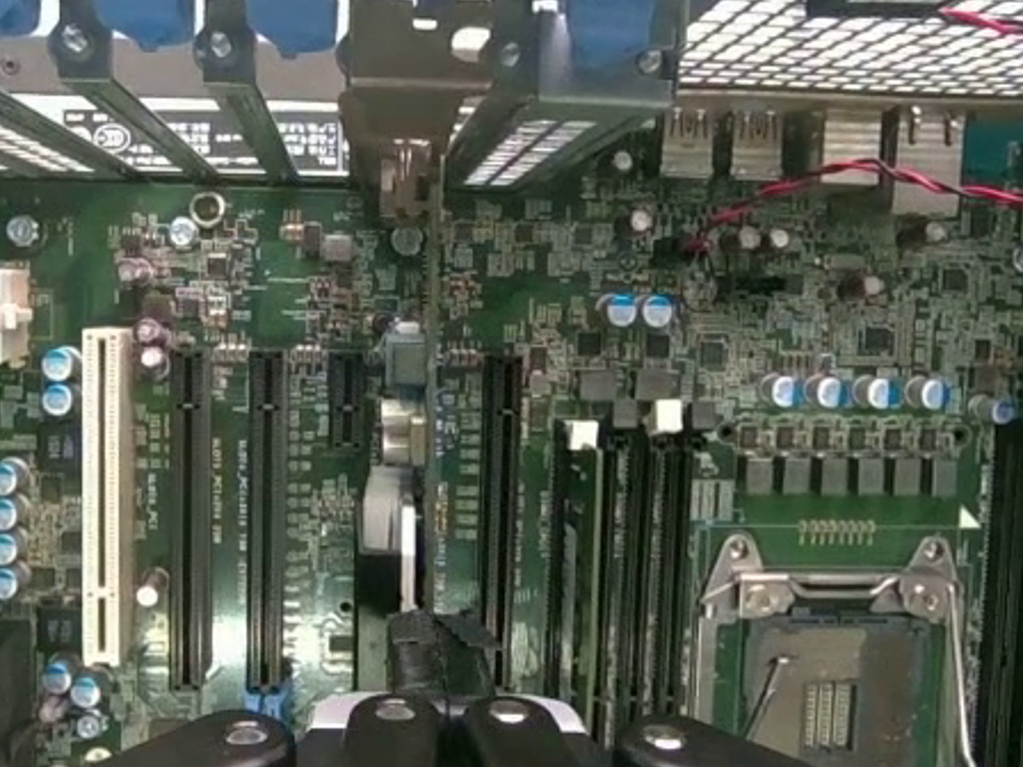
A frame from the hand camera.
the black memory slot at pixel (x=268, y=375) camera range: 23.5 cm
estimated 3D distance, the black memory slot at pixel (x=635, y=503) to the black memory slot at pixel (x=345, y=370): 8.6 cm
